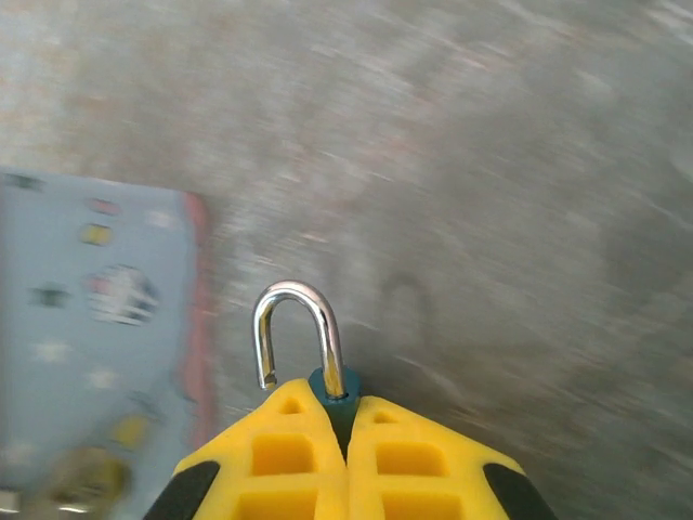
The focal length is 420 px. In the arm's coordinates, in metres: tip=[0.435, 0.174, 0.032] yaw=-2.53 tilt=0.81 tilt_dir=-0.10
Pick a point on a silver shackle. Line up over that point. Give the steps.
Silver shackle: at (289, 289)
Going straight down, the gripper lands at: (384, 402)
Error right in the image: about -0.010 m
Error up in the image: about 0.028 m
Image right, in the arm's axes = (cos(yaw), sin(yaw)) = (cos(-2.53), sin(-2.53)) = (-0.819, -0.574)
Image up, in the arm's axes = (-sin(yaw), cos(yaw)) = (0.574, -0.819)
Move = error right * image right + error up * image up = -0.010 * (-0.819, -0.574) + 0.028 * (0.574, -0.819) = (0.024, -0.017) m
Target = tip + move = (0.435, 0.174) + (0.024, -0.017) = (0.459, 0.157) m
Distance to move = sqrt(0.024^2 + (-0.017)^2) = 0.029 m
Lined up already (within 0.02 m)? 0.029 >= 0.02, so no
